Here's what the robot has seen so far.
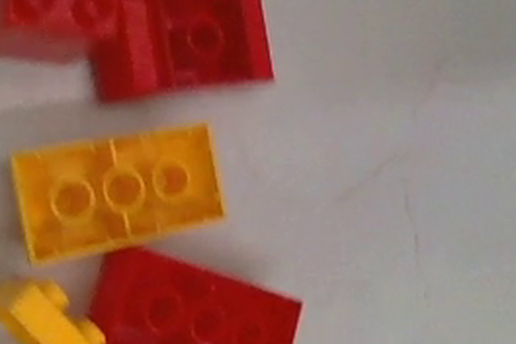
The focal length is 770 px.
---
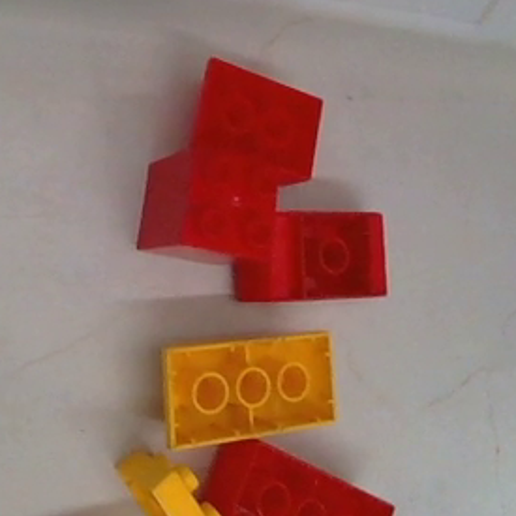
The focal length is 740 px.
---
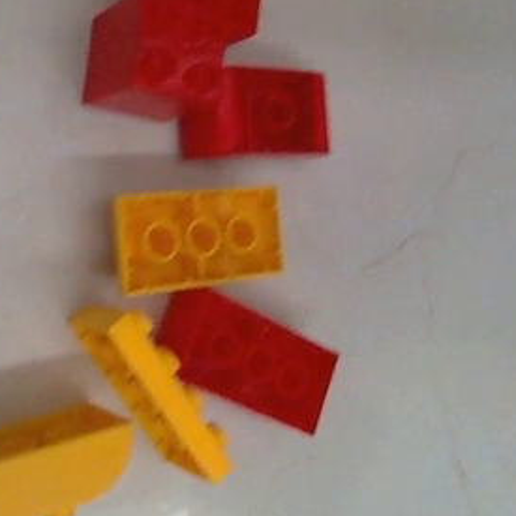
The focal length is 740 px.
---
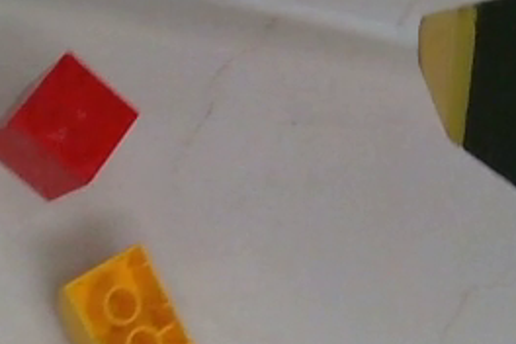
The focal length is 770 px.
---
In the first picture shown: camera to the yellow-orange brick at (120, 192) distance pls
22.7 centimetres
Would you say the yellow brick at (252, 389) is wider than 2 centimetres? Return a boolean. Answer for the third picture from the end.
True
